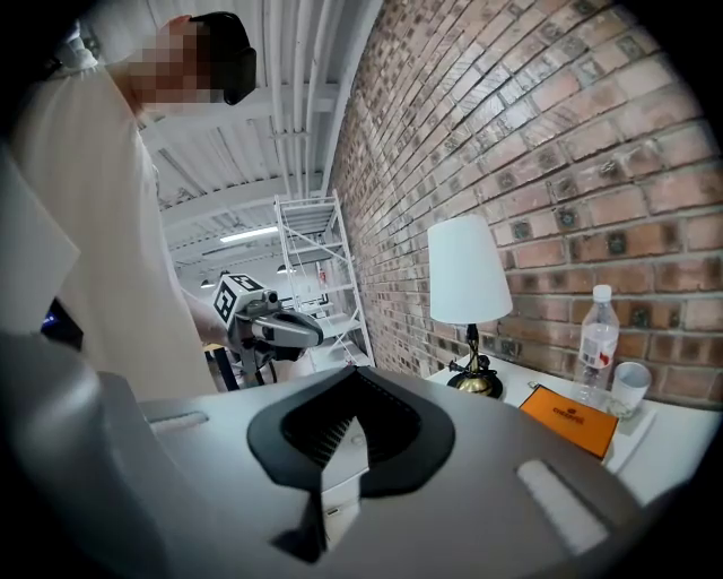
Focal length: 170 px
**Question:** distance camera the surface at column 473, row 230
I need it in cm.
**Answer:** 29.4 centimetres.

**Question:** please estimate depth for the surface at column 266, row 264
I need it in cm.
**Answer:** 420.2 centimetres.

**Question:** Estimate the true distance between the surface at column 273, row 267 and the surface at column 497, row 295. I need it in cm.
**Answer:** 474.0 centimetres.

**Question:** How much is the distance from the surface at column 497, row 283 to the surface at column 251, row 357 in cm?
**Answer:** 45.3 centimetres.

**Question:** What's the distance from my viewpoint to the surface at column 497, row 295 in cm?
**Answer:** 27.9 centimetres.

**Question:** How far from the camera would you say the surface at column 488, row 271 is in cm?
**Answer:** 28.5 centimetres.

